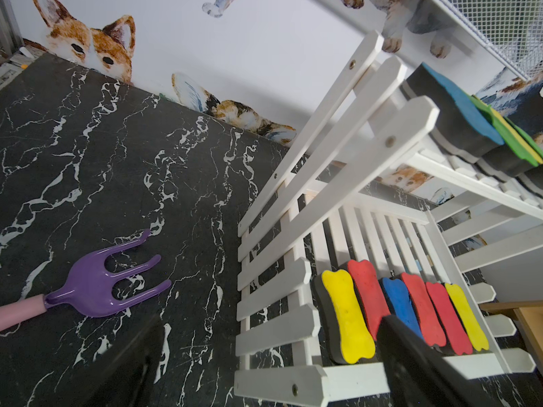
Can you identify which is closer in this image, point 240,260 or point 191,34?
point 240,260

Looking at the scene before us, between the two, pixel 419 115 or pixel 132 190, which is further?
pixel 132 190

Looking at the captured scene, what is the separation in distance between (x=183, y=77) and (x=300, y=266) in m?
0.43

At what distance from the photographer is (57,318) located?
231 millimetres

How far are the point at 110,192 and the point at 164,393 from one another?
24.0 cm

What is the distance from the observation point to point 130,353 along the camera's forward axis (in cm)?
7.4

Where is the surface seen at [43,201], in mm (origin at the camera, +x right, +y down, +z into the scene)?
(-276, -2, 276)

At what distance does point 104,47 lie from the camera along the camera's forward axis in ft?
1.32

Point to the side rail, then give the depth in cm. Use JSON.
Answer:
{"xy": [271, 334], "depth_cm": 21.5}

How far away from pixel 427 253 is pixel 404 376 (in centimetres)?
33.3

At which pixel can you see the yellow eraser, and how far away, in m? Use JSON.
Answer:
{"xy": [344, 313], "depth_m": 0.202}

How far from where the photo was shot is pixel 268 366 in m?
0.29

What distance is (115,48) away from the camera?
40.3 cm

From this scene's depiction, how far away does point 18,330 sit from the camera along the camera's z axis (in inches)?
8.51

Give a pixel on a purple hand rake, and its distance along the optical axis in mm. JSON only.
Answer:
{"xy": [102, 281], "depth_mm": 255}

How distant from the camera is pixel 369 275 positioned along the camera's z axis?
0.24m

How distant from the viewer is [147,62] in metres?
0.42

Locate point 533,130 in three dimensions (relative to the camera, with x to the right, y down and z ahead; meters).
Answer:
(0.660, -0.173, 0.567)

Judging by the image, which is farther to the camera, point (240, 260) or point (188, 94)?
point (188, 94)

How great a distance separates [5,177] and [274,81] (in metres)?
0.42
